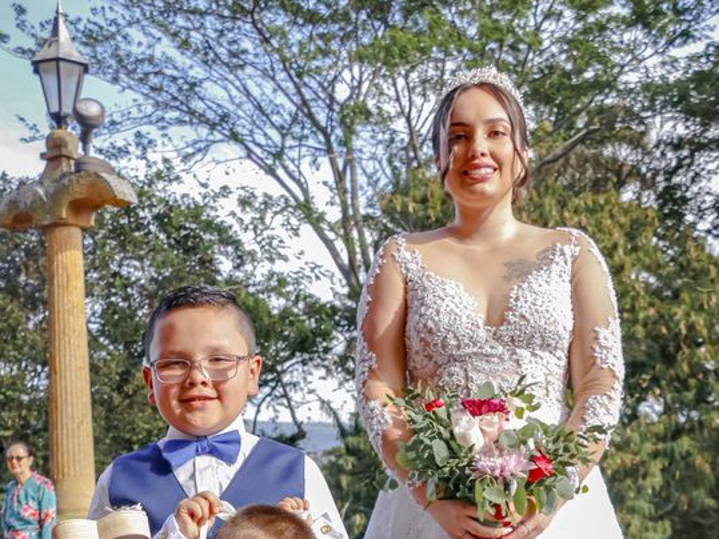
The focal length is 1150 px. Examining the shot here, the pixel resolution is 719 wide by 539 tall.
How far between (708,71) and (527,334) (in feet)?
44.1

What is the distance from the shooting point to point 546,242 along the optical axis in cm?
380

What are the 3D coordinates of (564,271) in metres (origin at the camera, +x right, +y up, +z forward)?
(0.66, -0.01, 3.73)

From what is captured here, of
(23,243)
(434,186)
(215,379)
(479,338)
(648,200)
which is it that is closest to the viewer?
(215,379)

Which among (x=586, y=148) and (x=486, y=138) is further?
(x=586, y=148)

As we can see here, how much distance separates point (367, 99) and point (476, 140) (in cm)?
1341

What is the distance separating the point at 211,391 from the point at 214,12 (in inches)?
626

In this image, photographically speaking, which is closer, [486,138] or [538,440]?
[538,440]

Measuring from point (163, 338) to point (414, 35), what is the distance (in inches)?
514

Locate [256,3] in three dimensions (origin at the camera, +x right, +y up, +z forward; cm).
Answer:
(-157, 407, 1767)

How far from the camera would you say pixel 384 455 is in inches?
137

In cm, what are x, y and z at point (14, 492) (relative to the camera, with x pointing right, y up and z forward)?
(-301, -195, 996)

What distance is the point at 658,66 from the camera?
1660 cm

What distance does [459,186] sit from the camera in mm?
3702

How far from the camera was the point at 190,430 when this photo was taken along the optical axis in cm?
278

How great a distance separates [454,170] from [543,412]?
0.82 metres

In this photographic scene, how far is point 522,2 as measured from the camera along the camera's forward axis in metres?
15.7

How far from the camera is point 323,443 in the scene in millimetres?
17454

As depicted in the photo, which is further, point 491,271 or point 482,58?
point 482,58

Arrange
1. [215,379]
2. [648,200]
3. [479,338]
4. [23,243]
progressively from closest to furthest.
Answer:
1. [215,379]
2. [479,338]
3. [648,200]
4. [23,243]

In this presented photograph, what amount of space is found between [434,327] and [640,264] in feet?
34.3

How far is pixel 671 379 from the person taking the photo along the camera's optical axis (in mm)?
13670

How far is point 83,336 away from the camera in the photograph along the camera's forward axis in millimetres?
8815
